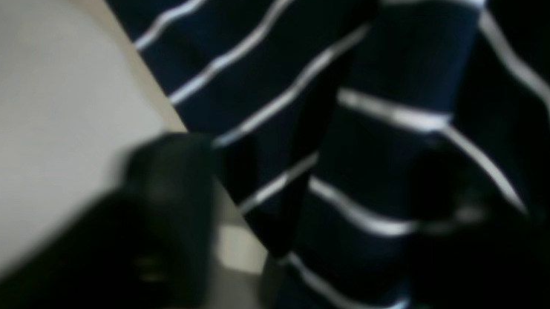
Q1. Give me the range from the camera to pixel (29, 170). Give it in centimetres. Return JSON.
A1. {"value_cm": 19.2}

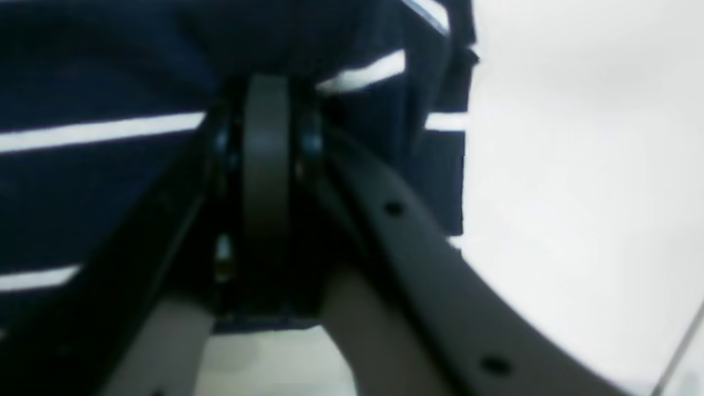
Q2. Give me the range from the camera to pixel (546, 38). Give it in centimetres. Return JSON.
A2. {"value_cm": 12.5}

